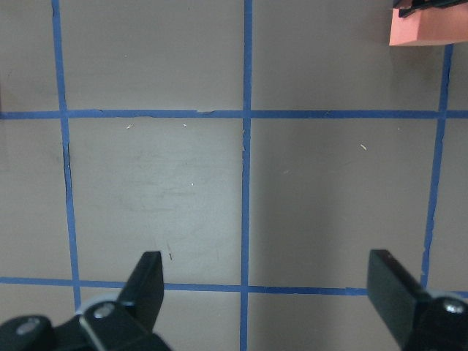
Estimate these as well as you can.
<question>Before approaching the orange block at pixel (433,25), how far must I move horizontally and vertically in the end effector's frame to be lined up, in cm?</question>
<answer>18.1 right / 14.8 up</answer>
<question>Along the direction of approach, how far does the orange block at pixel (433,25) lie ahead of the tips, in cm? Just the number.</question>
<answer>22.8</answer>
